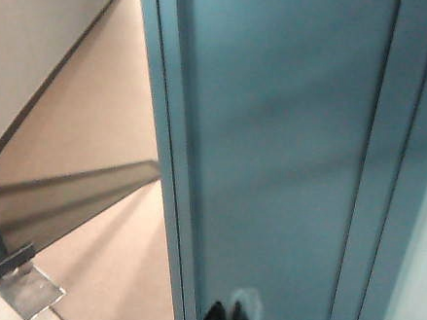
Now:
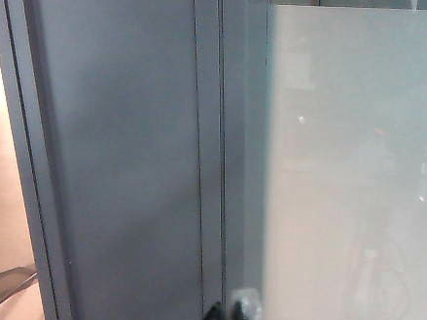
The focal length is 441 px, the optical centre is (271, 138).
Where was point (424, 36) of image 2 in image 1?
out of view
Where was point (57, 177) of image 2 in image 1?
[194, 194]
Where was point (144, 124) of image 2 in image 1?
[290, 181]
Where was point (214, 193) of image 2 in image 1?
[357, 276]
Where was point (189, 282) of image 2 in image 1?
out of view
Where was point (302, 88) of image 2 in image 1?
out of view
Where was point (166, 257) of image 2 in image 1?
[292, 299]
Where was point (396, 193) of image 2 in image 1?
out of view
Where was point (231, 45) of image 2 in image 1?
[420, 148]
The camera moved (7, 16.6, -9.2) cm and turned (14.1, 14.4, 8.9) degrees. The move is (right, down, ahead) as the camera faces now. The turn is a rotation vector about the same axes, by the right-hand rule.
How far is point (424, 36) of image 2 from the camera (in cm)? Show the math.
In image 1: out of view, so can't triangulate
Estimated depth: about 40.8 cm
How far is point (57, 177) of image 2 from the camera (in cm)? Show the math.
In image 1: (194, 194)
Lens distortion: small
With the camera's turn undone = (194, 194) rotated by (-14.1, -14.4, -8.9) degrees = (82, 343)
Disparity in y = 343 - 177 = 166 px
Pixels from centre = 343 - 138 = 205 px
Depth = (focal length * move down - pixels from centre * move ahead) / disparity = (441 * 16.6 - 205 * (-9.2)) / 166 = (7320.6 - (-1886)) / 166 = 9206.6 / 166 = 55.5 cm
